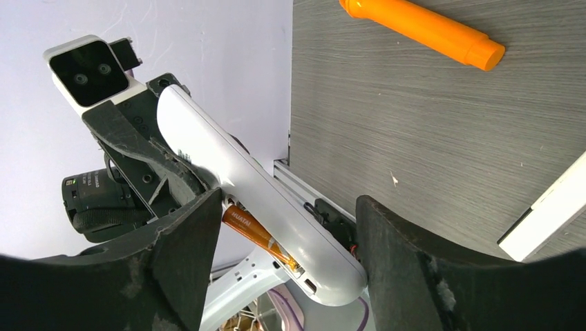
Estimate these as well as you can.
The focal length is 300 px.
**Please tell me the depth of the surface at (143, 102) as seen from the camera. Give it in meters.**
Close to 0.226 meters.

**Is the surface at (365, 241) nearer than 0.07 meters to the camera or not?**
no

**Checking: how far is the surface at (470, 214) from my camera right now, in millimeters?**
Roughly 341 millimeters from the viewpoint.

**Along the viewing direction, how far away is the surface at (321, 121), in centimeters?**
57.7 centimeters or so.

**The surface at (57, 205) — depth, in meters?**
Approximately 0.577 meters.

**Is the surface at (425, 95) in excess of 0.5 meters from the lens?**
no

